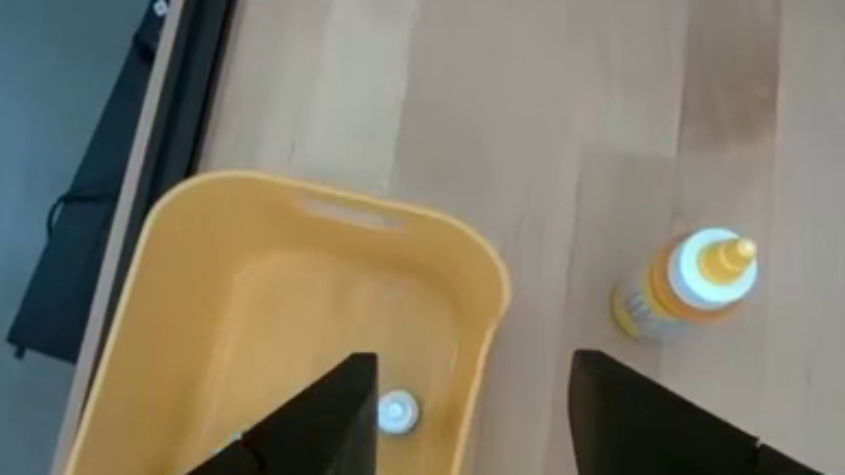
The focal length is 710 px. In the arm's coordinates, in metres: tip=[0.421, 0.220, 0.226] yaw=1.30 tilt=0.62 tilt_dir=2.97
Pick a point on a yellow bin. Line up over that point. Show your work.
Yellow bin: at (292, 272)
Going straight down, the gripper lands at: (473, 420)
Offset right in the picture ≈ -0.085 m
Offset up in the picture ≈ 0.072 m
Picture right, in the arm's axes = (cos(yaw), sin(yaw)) = (cos(1.30), sin(1.30)) = (0.267, 0.964)
Picture up, in the arm's axes = (-sin(yaw), cos(yaw)) = (-0.964, 0.267)
Move = offset right * picture right + offset up * picture up = -0.085 * (0.267, 0.964) + 0.072 * (-0.964, 0.267) = (-0.092, -0.063) m
Target = tip + move = (0.421, 0.220) + (-0.092, -0.063) = (0.329, 0.157) m
Length of the move = sqrt((-0.092)^2 + (-0.063)^2) = 0.112 m
Lined up already (within 0.02 m)? 0.112 >= 0.02, so no
